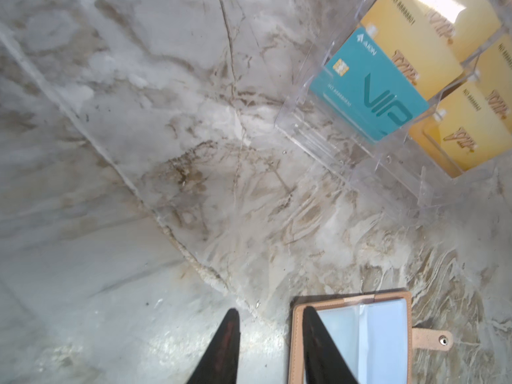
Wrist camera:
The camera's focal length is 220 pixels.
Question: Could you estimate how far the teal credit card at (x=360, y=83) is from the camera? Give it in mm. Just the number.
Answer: 180

